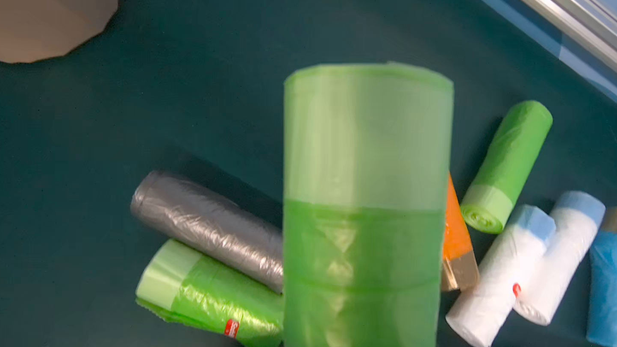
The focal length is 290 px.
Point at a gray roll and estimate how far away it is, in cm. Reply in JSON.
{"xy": [174, 206], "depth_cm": 21.0}
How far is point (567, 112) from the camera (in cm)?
39.1
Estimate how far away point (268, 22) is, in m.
0.297
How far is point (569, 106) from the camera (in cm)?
39.3
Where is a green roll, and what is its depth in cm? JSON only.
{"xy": [497, 186], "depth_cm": 28.4}
